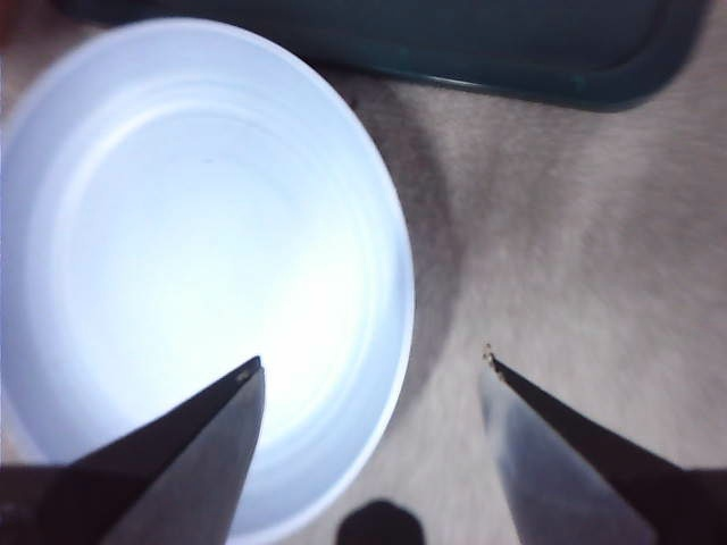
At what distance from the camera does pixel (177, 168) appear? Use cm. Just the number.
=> 21.7
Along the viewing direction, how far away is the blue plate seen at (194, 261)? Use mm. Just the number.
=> 218
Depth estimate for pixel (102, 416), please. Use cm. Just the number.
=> 22.4
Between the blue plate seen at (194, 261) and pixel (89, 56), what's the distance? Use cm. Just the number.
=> 8.6
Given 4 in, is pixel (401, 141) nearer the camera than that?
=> No
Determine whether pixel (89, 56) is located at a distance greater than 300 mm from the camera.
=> No
